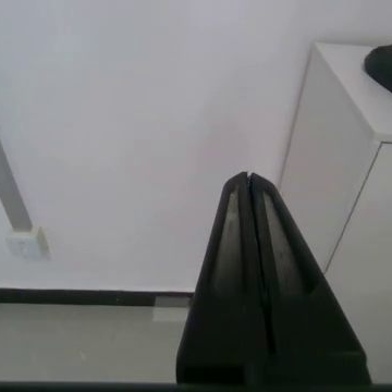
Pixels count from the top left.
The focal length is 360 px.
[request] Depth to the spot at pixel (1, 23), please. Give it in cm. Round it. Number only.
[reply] 54
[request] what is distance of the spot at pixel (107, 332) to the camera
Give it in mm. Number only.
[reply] 960
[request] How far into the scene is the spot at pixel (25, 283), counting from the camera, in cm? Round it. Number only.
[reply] 97
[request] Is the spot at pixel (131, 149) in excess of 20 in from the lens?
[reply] yes
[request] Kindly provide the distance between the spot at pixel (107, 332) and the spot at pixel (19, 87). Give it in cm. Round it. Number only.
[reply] 65
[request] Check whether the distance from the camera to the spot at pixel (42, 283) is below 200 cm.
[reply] yes
